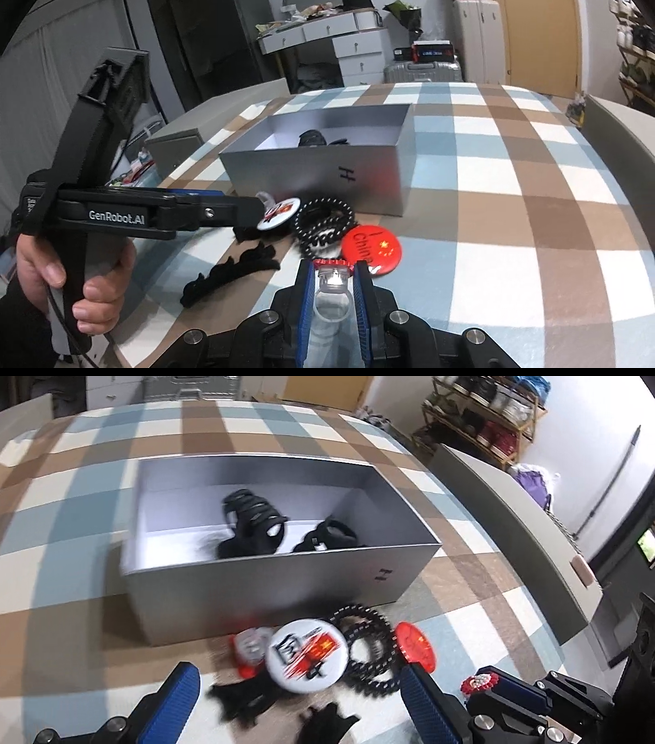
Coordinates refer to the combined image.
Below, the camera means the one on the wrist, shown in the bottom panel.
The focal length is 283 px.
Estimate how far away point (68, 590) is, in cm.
14.3
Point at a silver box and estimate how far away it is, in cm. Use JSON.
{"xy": [254, 595], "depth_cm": 13.7}
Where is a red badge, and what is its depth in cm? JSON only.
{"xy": [414, 648], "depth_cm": 17.5}
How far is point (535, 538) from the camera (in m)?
0.314
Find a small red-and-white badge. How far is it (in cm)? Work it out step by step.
Pixel: (249, 648)
Edges: (249, 628), (261, 669)
Size in pixels = √((261 − 249)² + (669 − 628)²) = 43 px
Real size ≈ 2.3 cm
Distance from the camera = focal length × real size / size in pixels = 283 × 2.3 / 43 = 15.1 cm
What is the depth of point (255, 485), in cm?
19.2
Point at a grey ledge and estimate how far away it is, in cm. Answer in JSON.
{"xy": [528, 536], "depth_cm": 32.0}
